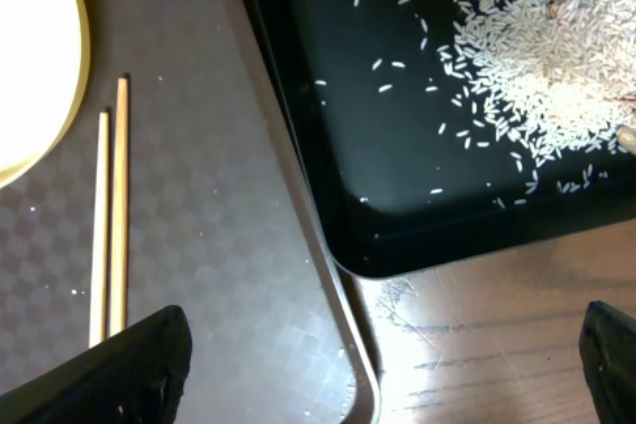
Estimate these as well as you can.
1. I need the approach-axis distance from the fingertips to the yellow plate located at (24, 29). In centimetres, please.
About 17.5 centimetres
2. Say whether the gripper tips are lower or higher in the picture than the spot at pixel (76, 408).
Higher
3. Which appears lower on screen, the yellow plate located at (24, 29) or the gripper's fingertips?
The gripper's fingertips
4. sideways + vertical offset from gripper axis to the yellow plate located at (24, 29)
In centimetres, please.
Left: 19.7 centimetres and up: 5.4 centimetres
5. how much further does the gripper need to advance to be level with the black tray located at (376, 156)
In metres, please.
About 0.153 metres
